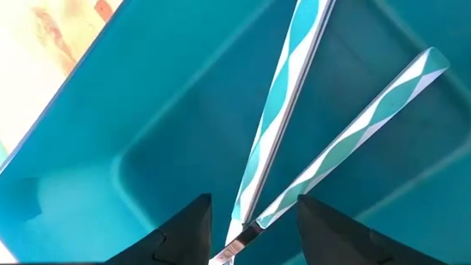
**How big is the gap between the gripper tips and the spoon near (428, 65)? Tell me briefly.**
0.086 m from the fingertips.

